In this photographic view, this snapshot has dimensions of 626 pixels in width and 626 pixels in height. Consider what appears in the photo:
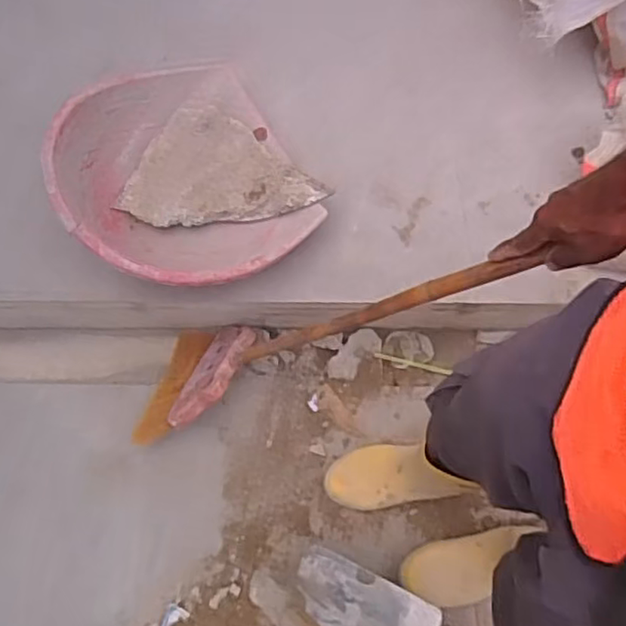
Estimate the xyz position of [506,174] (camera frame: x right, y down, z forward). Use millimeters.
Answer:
(364, -268, 1180)

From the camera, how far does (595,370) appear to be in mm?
481

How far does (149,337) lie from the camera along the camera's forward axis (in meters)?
1.250

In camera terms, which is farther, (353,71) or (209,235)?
(353,71)

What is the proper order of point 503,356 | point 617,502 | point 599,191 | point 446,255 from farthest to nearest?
point 446,255
point 503,356
point 599,191
point 617,502

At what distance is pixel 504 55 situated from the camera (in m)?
1.272

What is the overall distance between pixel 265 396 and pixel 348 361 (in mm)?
180

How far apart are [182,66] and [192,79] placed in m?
0.042

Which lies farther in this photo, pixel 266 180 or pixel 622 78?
pixel 622 78

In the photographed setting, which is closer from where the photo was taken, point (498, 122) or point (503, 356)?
point (503, 356)

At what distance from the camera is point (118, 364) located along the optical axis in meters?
1.218

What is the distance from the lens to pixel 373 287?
1119mm

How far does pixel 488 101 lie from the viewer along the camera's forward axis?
1248mm

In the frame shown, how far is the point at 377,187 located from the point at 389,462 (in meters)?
0.495

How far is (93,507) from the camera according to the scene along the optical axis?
1.205m

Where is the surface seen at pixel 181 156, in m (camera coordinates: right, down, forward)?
(-0.238, -0.283, 1.052)

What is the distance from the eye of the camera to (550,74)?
4.136 ft

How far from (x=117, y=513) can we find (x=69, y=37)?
3.266 ft

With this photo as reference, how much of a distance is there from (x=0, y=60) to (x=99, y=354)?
685 mm

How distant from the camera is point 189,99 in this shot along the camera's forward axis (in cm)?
105.0

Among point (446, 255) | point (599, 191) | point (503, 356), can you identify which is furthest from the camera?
point (446, 255)

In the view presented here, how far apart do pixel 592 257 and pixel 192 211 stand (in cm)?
65.7

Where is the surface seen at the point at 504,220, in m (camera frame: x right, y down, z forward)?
(0.349, -0.177, 1.158)
